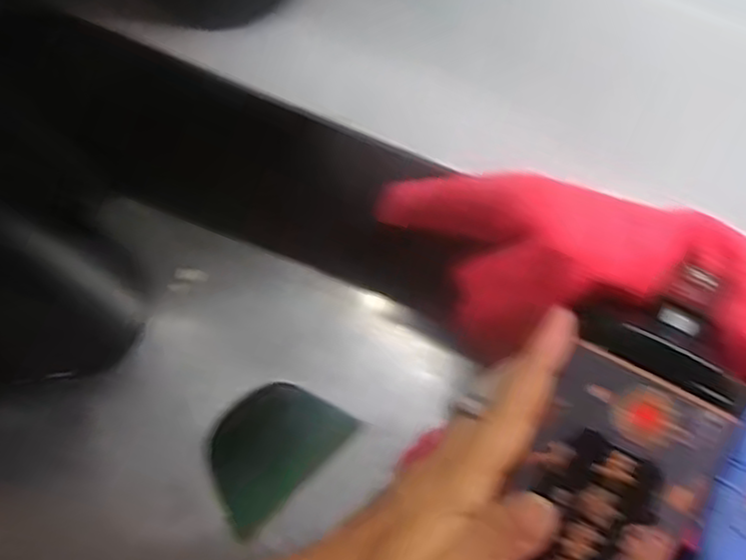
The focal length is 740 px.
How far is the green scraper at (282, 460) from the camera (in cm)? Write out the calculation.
Edge pixels: (353, 415), (234, 537)
Real size ≈ 9.1 cm
Size in the image = √((353 − 234)² + (537 − 415)²) = 170 px
Depth = focal length × real size / size in the image = 740 × 9.1 / 170 = 39.6 cm
